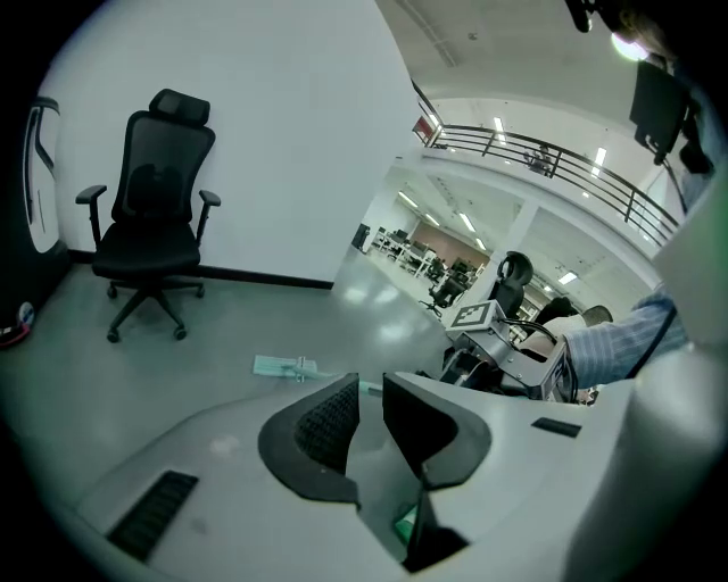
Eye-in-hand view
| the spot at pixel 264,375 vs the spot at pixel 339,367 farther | the spot at pixel 339,367 |
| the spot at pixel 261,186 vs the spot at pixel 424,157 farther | the spot at pixel 424,157 |
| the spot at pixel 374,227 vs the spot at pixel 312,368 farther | the spot at pixel 374,227 |
